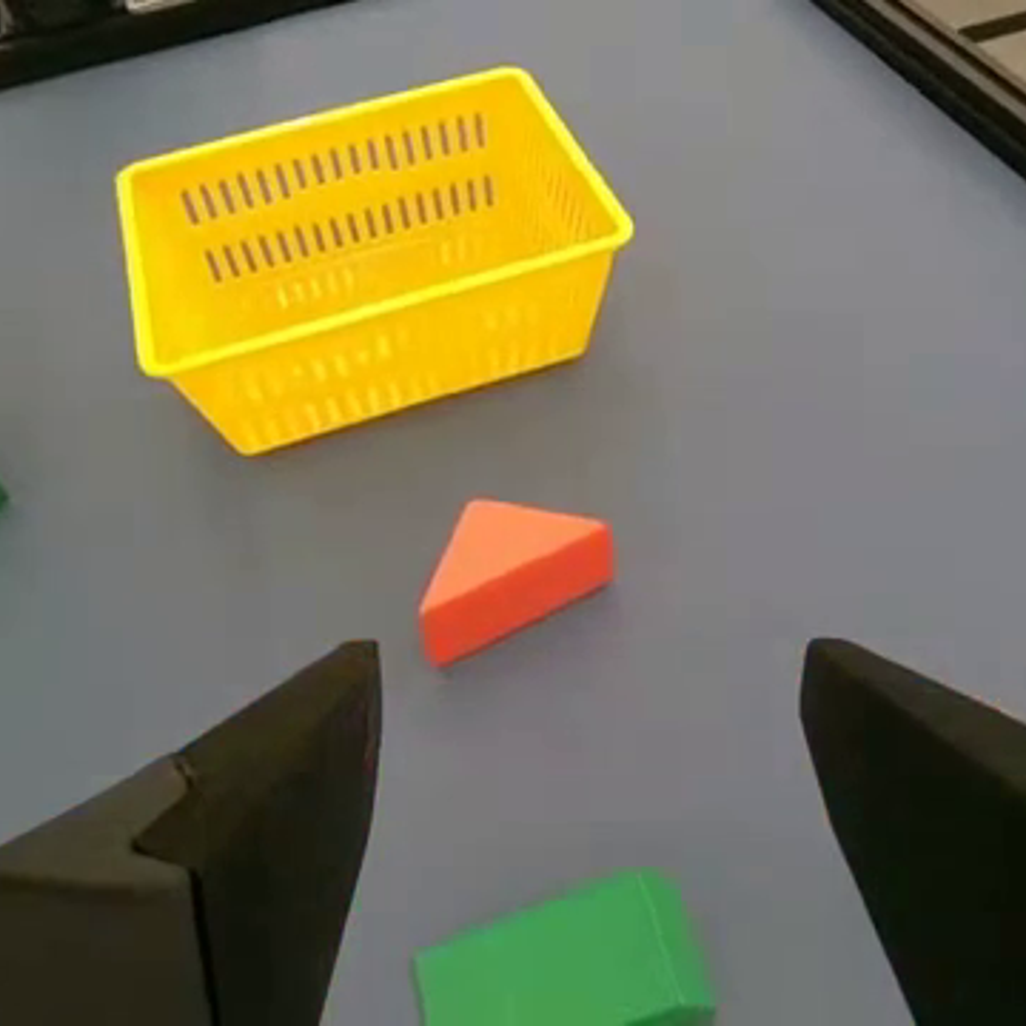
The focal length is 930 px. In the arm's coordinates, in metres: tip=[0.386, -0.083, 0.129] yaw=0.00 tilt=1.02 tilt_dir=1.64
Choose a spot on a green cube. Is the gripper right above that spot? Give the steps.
Green cube: pixel (562, 950)
Going straight down, the gripper lands at: (604, 932)
Error right in the picture ≈ -0.010 m
Error up in the picture ≈ -0.003 m
Picture right, in the arm's axes = (cos(yaw), sin(yaw)) = (cos(0.00), sin(0.00)) = (1.000, 0.000)
Picture up, in the arm's axes = (-sin(yaw), cos(yaw)) = (0.000, 1.000)
Move = error right × picture right + error up × picture up = -0.010 × (1.000, 0.000) + (-0.003) × (0.000, 1.000) = (-0.010, -0.003) m
Goal = tip + move = (0.386, -0.083) + (-0.010, -0.003) = (0.376, -0.086) m
Length of the move = √((-0.010)² + (-0.003)²) = 0.010 m
Lined up (within 0.02 m)? 0.010 < 0.02, so yes
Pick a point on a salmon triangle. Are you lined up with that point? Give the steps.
Salmon triangle: pixel (514, 574)
Going straight down, the gripper lands at: (604, 932)
Error right in the picture ≈ -0.019 m
Error up in the picture ≈ 0.087 m
Picture right, in the arm's axes = (cos(yaw), sin(yaw)) = (cos(0.00), sin(0.00)) = (1.000, 0.000)
Picture up, in the arm's axes = (-sin(yaw), cos(yaw)) = (0.000, 1.000)
Move = error right × picture right + error up × picture up = -0.019 × (1.000, 0.000) + 0.087 × (0.000, 1.000) = (-0.019, 0.087) m
Goal = tip + move = (0.386, -0.083) + (-0.019, 0.087) = (0.367, 0.004) m
Length of the move = √((-0.019)² + 0.087²) = 0.089 m
Lined up (within 0.02 m)? 0.089 ≥ 0.02, so no
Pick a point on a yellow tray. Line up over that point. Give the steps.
Yellow tray: pixel (371, 257)
Going straight down, the gripper lands at: (604, 932)
Error right in the picture ≈ -0.075 m
Error up in the picture ≈ 0.250 m
Picture right, in the arm's axes = (cos(yaw), sin(yaw)) = (cos(0.00), sin(0.00)) = (1.000, 0.000)
Picture up, in the arm's axes = (-sin(yaw), cos(yaw)) = (0.000, 1.000)
Move = error right × picture right + error up × picture up = -0.075 × (1.000, 0.000) + 0.250 × (0.000, 1.000) = (-0.075, 0.250) m
Goal = tip + move = (0.386, -0.083) + (-0.075, 0.250) = (0.311, 0.167) m
Length of the move = √((-0.075)² + 0.250²) = 0.261 m
Already lined up (within 0.02 m)? 0.261 ≥ 0.02, so no
